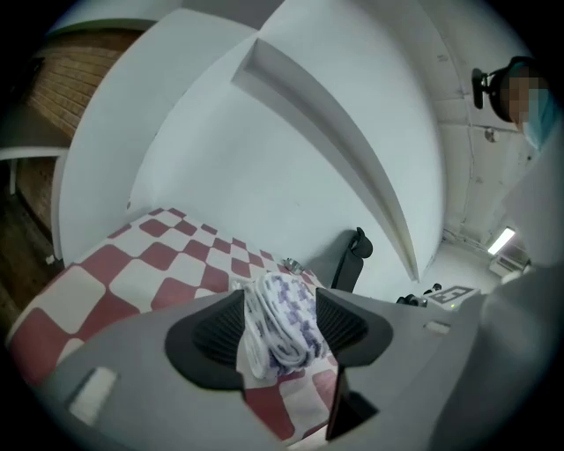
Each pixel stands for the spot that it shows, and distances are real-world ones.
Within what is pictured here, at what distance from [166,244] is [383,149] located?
100.9cm

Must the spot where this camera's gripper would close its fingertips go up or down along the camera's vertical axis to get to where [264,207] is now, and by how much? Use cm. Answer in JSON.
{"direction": "up", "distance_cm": 13.8}

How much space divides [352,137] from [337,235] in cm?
58.7

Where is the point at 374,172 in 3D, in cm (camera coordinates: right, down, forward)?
(57.5, -32.6, 67.7)

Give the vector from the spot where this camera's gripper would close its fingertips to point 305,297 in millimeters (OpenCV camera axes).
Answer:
(46, 104, 158)

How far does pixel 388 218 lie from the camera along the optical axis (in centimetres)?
102.5

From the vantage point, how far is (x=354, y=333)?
0.049m

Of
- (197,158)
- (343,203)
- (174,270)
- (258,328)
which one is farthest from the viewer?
(343,203)

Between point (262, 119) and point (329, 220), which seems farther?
point (329, 220)

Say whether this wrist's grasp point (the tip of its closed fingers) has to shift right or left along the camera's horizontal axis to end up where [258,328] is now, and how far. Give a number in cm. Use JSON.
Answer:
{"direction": "left", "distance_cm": 4.3}

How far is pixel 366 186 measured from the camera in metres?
0.799

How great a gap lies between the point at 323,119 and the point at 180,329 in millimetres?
811

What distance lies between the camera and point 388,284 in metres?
1.657

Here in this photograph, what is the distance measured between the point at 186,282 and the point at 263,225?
0.446 meters

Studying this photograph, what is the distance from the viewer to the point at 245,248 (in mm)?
531

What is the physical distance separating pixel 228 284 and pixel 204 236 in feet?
0.694

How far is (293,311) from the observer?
21.3 centimetres

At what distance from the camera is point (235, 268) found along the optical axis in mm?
371

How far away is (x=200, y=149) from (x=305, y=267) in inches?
33.10

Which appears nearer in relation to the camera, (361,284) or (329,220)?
(329,220)

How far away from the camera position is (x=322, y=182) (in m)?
0.676

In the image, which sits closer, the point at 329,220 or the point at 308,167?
the point at 308,167

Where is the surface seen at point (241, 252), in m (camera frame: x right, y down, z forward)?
(-0.149, 0.101, 0.482)

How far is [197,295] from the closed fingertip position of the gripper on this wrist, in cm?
20.9

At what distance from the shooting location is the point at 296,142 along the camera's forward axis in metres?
0.560

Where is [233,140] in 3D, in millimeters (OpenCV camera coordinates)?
(-191, -349, 471)

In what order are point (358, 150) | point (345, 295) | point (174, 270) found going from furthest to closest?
point (358, 150) → point (174, 270) → point (345, 295)
